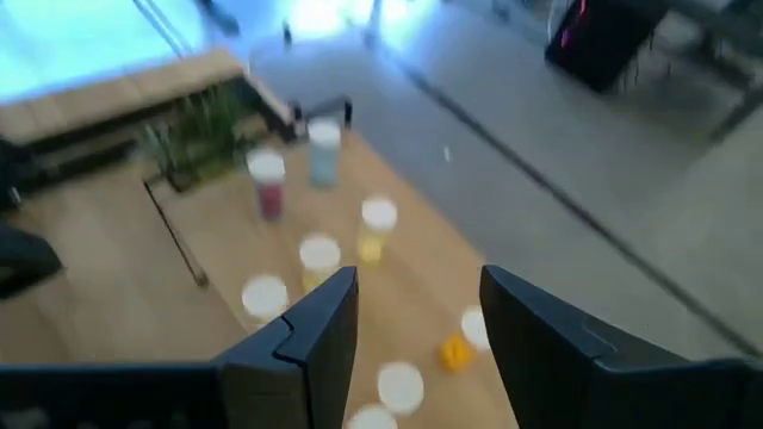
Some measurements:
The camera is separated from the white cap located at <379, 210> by 0.285 m.
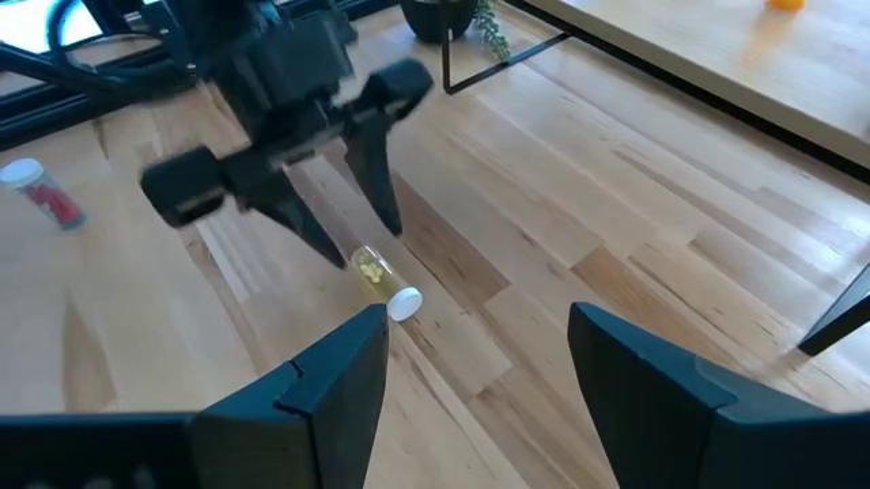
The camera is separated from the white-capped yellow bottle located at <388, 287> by 0.341 m.
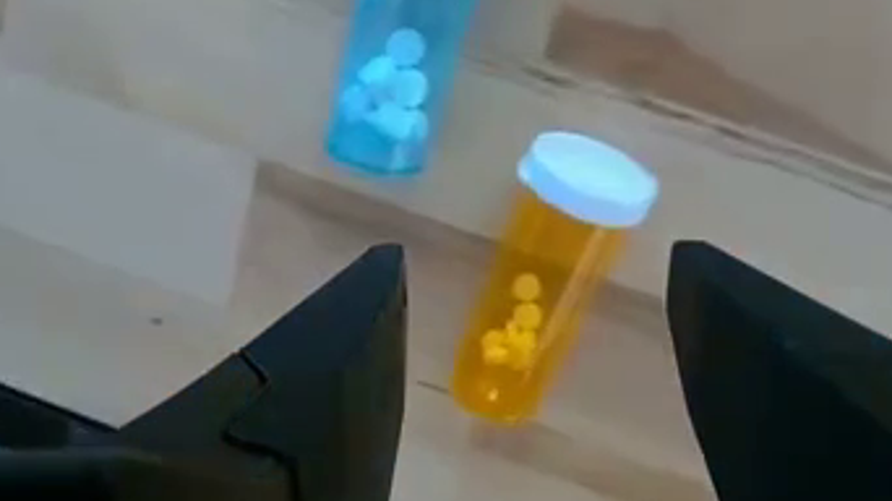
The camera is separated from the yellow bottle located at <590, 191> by 0.167 m.
